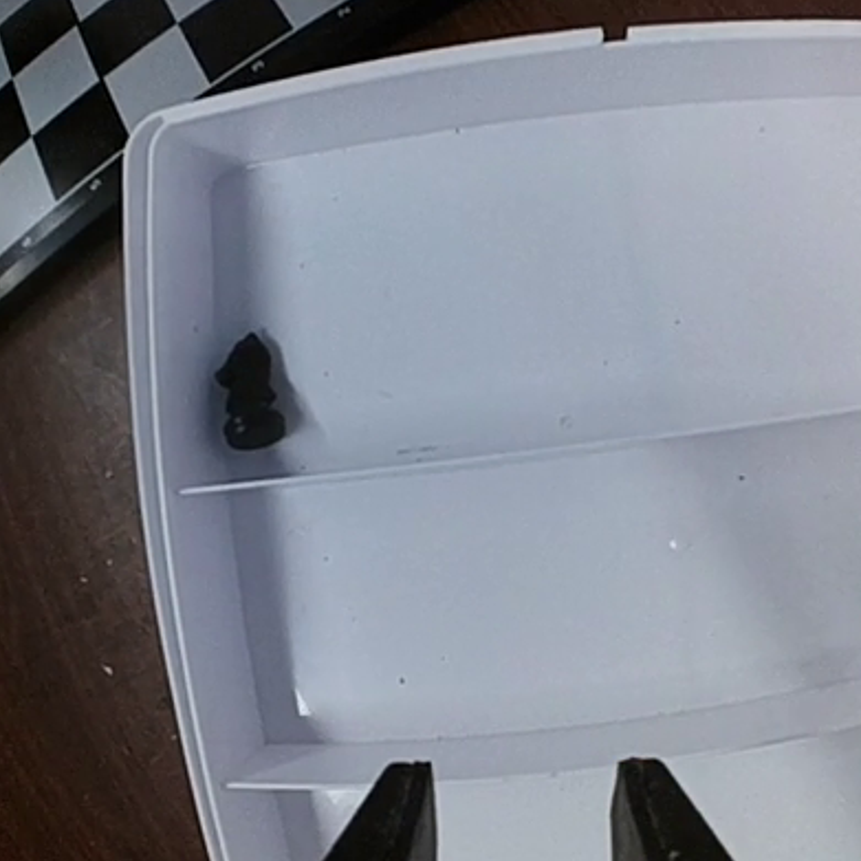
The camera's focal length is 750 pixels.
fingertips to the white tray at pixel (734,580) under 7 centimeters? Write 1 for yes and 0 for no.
0
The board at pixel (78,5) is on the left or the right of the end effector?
Left
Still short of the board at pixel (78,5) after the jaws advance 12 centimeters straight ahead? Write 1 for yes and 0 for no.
1
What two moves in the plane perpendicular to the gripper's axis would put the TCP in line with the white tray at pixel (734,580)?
Right: 6.0 centimeters, down: 3.9 centimeters
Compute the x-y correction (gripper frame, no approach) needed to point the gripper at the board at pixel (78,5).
Left: 16.1 centimeters, up: 13.2 centimeters
